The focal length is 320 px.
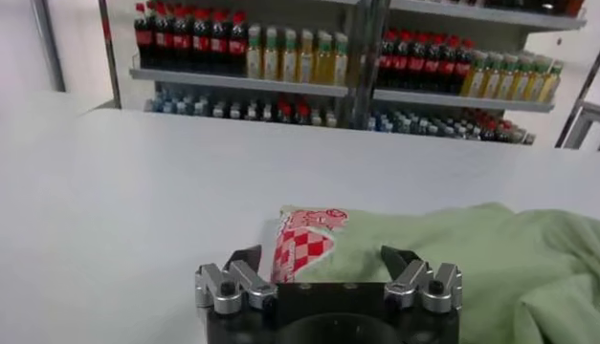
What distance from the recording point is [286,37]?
1.300 m

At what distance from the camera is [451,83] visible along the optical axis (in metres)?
1.417

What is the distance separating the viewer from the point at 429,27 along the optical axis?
62.13 inches

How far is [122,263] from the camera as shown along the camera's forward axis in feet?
0.797

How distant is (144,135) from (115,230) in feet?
0.765

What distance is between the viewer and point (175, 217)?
302mm

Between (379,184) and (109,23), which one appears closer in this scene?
(379,184)

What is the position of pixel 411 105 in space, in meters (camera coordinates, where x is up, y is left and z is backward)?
(0.350, -0.587, -1.666)

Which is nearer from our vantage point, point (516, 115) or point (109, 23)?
point (109, 23)

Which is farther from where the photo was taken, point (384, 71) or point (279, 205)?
point (384, 71)

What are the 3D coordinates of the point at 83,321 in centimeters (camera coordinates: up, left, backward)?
(-9.4, 13.6, -19.6)

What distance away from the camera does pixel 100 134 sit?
1.508ft

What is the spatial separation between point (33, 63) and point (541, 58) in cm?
265.9

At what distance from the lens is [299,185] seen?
1.254ft

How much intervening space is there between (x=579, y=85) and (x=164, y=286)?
181.9 cm

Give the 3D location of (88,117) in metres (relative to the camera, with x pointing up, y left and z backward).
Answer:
(0.090, 0.346, -0.517)

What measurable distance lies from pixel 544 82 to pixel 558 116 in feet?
0.796

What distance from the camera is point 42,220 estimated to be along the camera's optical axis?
278mm

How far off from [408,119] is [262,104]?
2.281 ft

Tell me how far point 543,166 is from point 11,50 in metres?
2.431

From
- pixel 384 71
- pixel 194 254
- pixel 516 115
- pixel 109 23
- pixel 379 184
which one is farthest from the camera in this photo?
pixel 516 115

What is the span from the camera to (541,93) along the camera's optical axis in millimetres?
1440

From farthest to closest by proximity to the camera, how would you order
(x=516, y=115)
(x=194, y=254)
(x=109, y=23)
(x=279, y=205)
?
(x=516, y=115)
(x=109, y=23)
(x=279, y=205)
(x=194, y=254)
